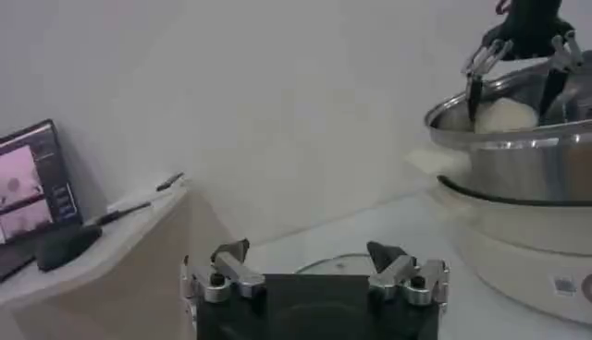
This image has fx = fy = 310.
Input: What depth would a depth sensor at the camera report for the surface at 108,128, in inches?
Output: 27.3 in.
Input: Camera distance of the surface at 320,122, in inches?
Output: 26.3 in.
Input: how far is it the surface at 320,122 to the surface at 99,119
(Unit: inches)
Output: 19.7 in.
Input: Looking at this photo, is the surface at 486,270 farther from the camera than the surface at 350,173? Yes or no?
Output: No.
Input: What is the depth value of the surface at 99,119, in inches?
Output: 27.1 in.
Input: In this image, which is closer: the surface at 364,143 or the surface at 554,285?
Output: The surface at 554,285.
Input: what's the real distance the surface at 350,173 to the surface at 364,143
(Unit: inches)
Output: 3.0 in.
